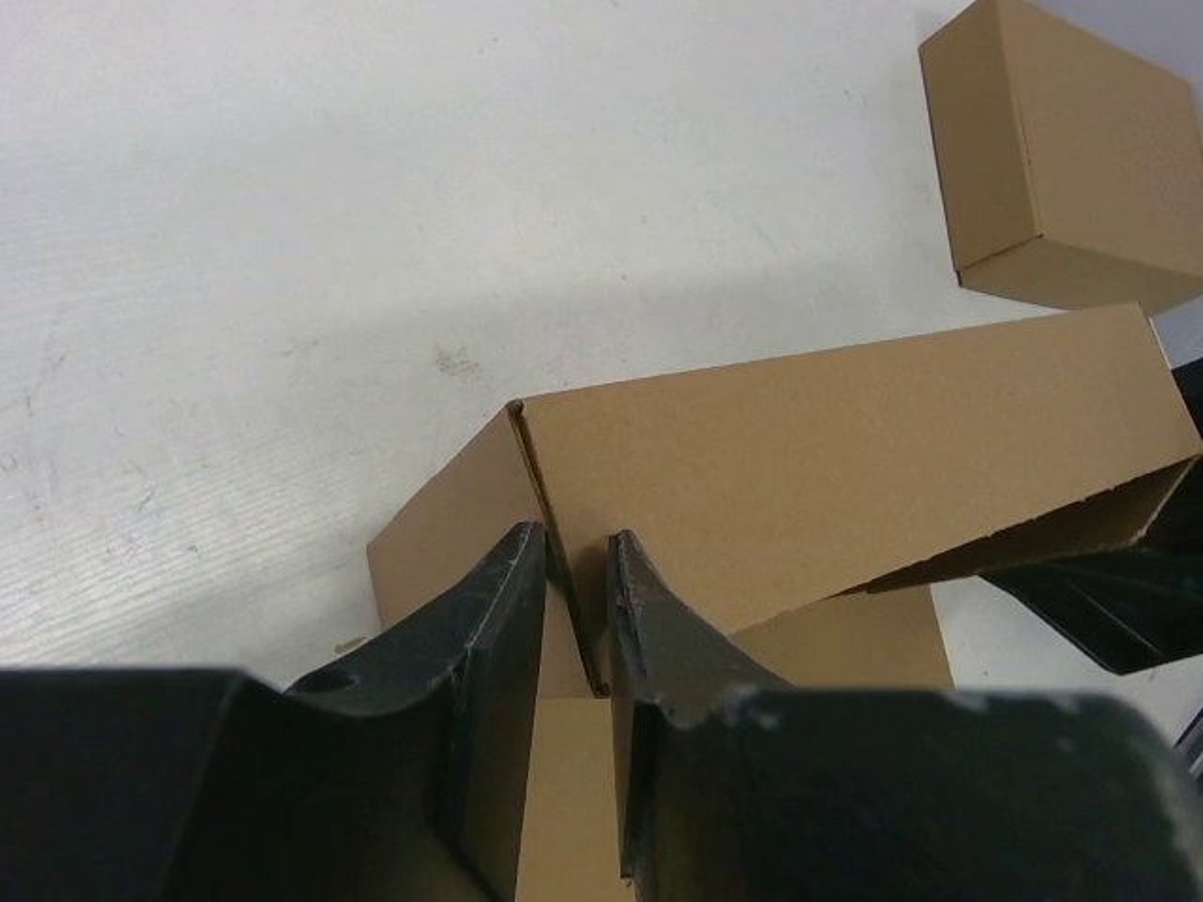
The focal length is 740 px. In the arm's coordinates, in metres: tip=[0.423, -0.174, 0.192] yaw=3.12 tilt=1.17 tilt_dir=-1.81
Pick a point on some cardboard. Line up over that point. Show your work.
Cardboard: pixel (786, 483)
Spot straight below the gripper: (572, 544)
Gap right in the picture ≈ 0.055 m
Gap up in the picture ≈ 0.017 m
Picture right, in the arm's axes = (cos(yaw), sin(yaw)) = (cos(3.12), sin(3.12)) = (-1.000, 0.022)
Picture up, in the arm's axes = (-sin(yaw), cos(yaw)) = (-0.022, -1.000)
Move = gap right · picture right + gap up · picture up = 0.055 · (-1.000, 0.022) + 0.017 · (-0.022, -1.000) = (-0.055, -0.016) m
New position = tip + move = (0.423, -0.174) + (-0.055, -0.016) = (0.368, -0.190) m
Distance to move = √((-0.055)² + (-0.016)²) = 0.057 m
Lined up before the move (within 0.02 m)? 0.057 ≥ 0.02, so no
